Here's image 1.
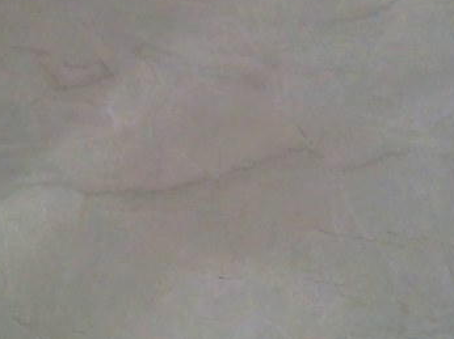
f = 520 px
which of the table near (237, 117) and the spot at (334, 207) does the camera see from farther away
That would be the table near (237, 117).
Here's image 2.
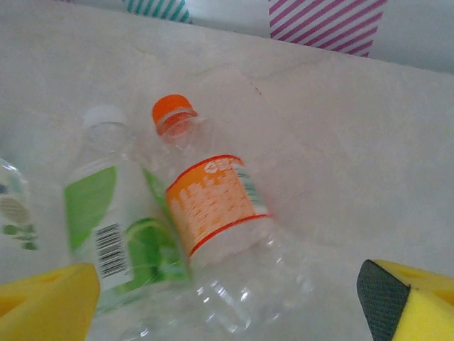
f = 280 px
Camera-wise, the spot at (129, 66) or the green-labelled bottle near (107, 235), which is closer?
the green-labelled bottle near (107, 235)
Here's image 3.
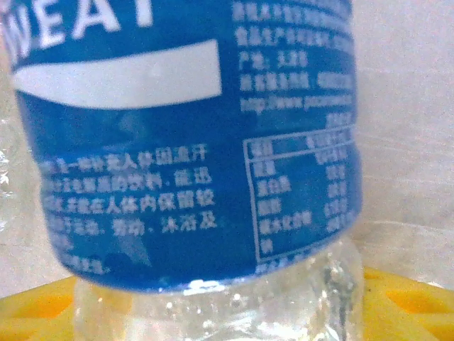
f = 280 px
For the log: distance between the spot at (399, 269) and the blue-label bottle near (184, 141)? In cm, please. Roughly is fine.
My estimate is 8 cm.
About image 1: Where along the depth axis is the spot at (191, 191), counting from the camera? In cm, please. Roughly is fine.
37 cm.
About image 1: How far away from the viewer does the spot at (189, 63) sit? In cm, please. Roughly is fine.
About 44 cm from the camera.
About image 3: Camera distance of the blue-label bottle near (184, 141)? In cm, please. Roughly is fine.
Estimated at 5 cm.
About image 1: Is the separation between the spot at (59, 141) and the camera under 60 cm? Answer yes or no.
Yes.
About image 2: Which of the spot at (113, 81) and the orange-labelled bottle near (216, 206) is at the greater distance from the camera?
That would be the spot at (113, 81).
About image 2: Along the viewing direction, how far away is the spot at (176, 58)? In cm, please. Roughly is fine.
About 27 cm from the camera.
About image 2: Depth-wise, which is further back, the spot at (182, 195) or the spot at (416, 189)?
The spot at (416, 189) is deeper.
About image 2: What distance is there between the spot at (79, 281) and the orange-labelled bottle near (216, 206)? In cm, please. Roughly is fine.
About 7 cm apart.
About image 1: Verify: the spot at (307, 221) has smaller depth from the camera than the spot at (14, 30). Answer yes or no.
Yes.
